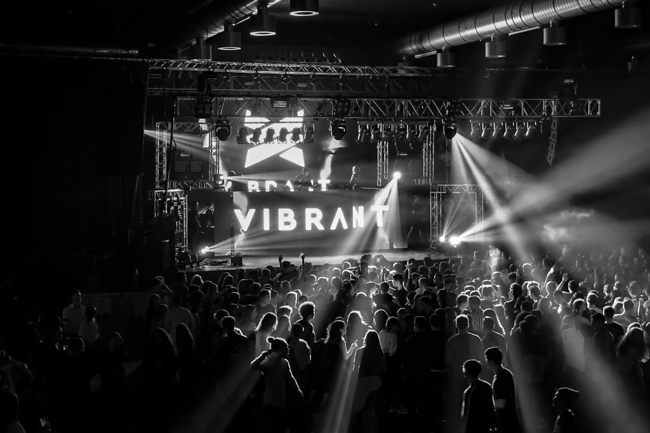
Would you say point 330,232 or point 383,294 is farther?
point 330,232

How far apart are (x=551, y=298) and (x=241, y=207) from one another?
40.1 feet

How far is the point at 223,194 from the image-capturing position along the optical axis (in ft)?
66.1

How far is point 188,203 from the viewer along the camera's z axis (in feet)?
65.4

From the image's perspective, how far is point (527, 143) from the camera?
71.8 ft

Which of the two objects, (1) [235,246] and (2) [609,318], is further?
(1) [235,246]

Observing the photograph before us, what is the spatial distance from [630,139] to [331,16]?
796cm

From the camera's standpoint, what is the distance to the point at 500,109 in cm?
1825

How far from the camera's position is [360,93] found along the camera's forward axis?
17797 millimetres

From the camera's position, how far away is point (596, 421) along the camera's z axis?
7633 millimetres

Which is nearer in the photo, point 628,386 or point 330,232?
point 628,386

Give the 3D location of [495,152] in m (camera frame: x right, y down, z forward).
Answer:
(5.15, -1.95, 22.31)

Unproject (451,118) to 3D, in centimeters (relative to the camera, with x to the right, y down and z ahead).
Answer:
(299, -232, 1745)

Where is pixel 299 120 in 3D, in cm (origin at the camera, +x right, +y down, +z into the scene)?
(-76, -291, 2238)

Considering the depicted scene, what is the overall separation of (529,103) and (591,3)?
9.67 metres

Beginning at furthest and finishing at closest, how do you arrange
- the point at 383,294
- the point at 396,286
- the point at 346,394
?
the point at 396,286 → the point at 383,294 → the point at 346,394

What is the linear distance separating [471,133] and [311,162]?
5896mm

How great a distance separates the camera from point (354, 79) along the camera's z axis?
20.1 m

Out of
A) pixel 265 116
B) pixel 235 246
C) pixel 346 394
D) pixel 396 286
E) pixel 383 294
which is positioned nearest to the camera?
pixel 346 394

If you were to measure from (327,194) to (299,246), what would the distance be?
1756 millimetres

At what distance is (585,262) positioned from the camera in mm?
15141

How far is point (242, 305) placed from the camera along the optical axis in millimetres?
9047

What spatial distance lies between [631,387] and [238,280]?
6946mm
